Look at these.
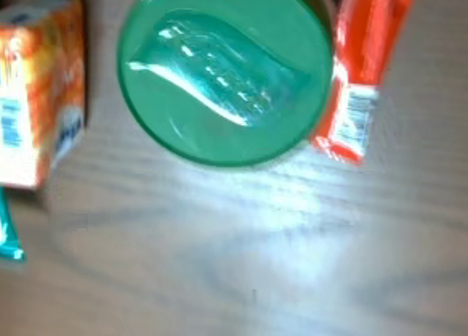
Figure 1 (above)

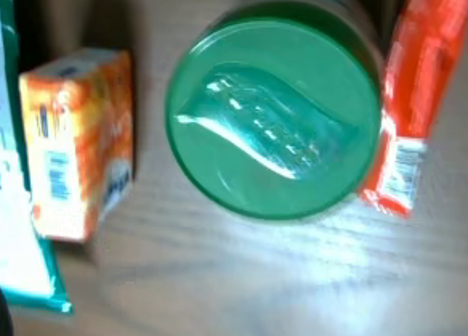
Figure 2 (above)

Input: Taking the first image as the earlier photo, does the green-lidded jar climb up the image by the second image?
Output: No.
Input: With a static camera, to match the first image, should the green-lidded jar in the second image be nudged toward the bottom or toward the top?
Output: Toward the top.
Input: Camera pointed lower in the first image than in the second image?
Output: Yes.
